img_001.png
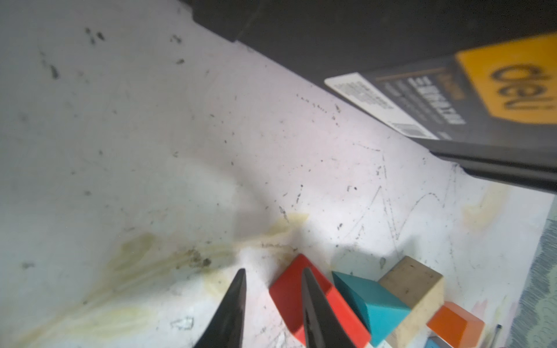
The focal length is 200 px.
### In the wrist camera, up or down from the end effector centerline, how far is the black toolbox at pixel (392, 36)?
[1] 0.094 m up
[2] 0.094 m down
[1]

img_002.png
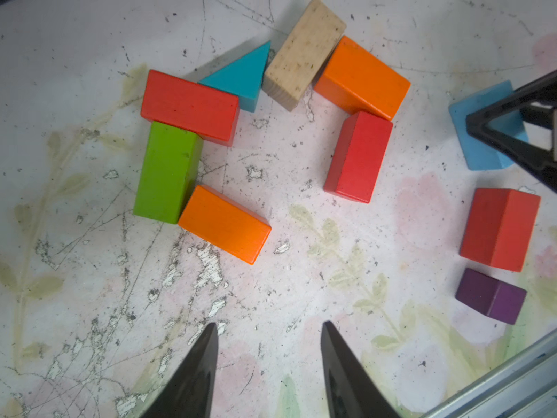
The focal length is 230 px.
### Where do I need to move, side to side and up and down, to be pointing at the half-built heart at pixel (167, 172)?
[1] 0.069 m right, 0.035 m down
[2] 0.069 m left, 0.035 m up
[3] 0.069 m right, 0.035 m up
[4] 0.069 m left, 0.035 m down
[2]

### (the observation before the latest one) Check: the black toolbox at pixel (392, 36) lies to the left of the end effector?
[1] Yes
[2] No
[2]

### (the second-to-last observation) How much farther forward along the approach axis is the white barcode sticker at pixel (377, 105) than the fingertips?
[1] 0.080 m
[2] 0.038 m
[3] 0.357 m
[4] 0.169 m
[2]

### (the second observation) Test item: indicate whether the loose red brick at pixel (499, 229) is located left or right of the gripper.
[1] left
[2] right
[2]

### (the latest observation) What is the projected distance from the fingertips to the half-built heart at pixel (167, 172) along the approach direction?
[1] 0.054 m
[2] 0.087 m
[2]

